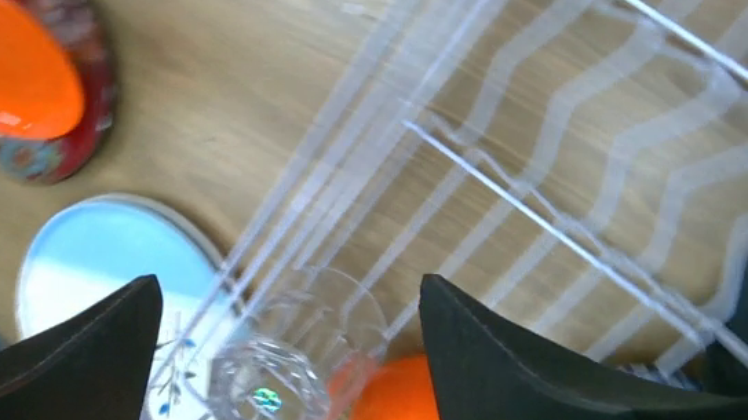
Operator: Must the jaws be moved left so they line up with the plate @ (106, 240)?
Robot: yes
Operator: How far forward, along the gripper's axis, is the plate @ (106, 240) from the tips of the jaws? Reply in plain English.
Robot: Around 17.1 cm forward.
